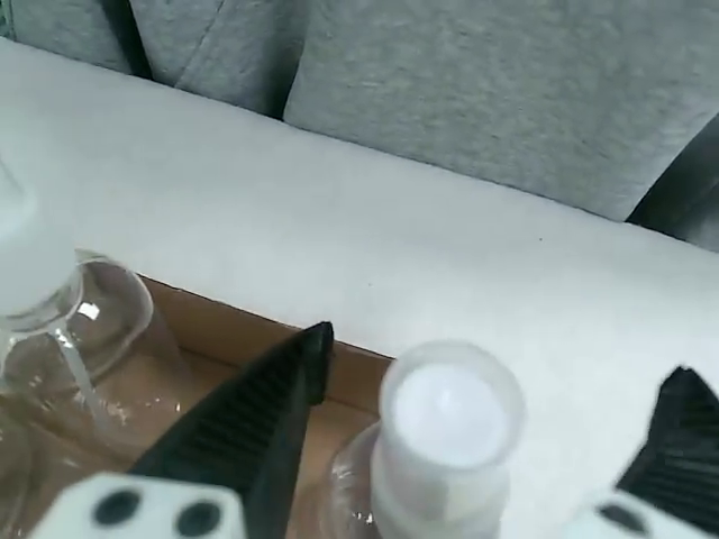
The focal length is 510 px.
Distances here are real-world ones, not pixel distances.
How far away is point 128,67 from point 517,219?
0.840ft

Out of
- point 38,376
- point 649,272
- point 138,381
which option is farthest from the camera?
point 649,272

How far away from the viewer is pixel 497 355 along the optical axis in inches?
9.27

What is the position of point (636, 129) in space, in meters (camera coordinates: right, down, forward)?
(0.113, -0.060, 0.217)

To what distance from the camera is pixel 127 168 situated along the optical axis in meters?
0.269

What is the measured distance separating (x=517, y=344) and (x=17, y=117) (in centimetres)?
29.3

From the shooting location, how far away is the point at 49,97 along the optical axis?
0.290m

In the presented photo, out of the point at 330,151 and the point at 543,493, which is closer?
the point at 543,493

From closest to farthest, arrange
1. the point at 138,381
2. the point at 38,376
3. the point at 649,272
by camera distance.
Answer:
the point at 38,376 < the point at 138,381 < the point at 649,272

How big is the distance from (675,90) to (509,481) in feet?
0.547

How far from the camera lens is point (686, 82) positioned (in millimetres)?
191

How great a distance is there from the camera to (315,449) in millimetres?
204

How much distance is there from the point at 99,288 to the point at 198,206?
0.447 ft

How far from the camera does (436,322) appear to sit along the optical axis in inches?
9.47

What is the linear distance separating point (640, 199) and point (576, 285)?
0.054 meters

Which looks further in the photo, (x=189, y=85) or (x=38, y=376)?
(x=189, y=85)

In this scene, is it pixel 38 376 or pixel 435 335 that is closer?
pixel 38 376

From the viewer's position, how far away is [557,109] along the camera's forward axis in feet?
0.731

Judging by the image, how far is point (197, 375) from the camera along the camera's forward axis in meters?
0.211

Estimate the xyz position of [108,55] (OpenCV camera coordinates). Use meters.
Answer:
(-0.162, -0.133, 0.315)

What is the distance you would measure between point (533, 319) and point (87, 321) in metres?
0.193

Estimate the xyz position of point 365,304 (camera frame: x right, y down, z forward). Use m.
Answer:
(-0.002, 0.017, 0.241)

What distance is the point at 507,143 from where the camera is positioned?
0.251 metres
